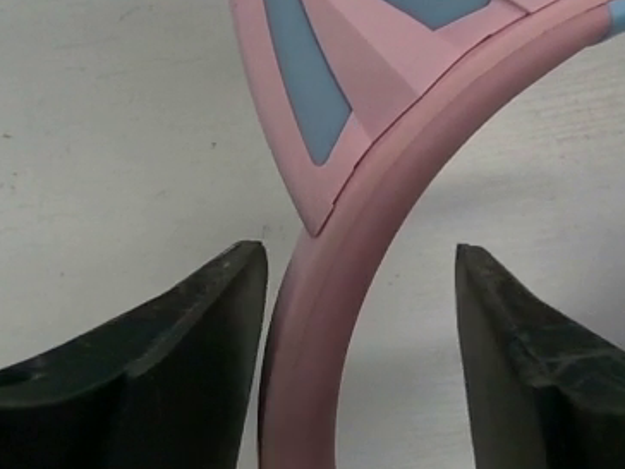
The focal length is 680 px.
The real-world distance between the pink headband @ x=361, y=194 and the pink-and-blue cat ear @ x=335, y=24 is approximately 30 mm.
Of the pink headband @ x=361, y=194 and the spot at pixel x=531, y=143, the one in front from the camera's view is the pink headband @ x=361, y=194.
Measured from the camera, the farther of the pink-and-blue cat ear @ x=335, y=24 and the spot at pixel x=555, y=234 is the spot at pixel x=555, y=234.
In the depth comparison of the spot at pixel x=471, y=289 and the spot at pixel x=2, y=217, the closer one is the spot at pixel x=471, y=289.
